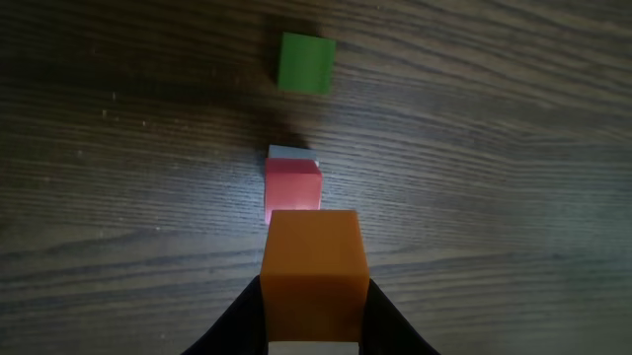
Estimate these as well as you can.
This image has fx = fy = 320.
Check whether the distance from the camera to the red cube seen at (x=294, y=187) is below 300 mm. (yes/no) Yes
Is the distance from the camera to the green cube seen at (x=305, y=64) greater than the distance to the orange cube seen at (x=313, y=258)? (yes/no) Yes
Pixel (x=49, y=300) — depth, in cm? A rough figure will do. It's about 20 cm away.
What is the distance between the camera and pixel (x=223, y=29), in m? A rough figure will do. Somewhere near 0.17 m.
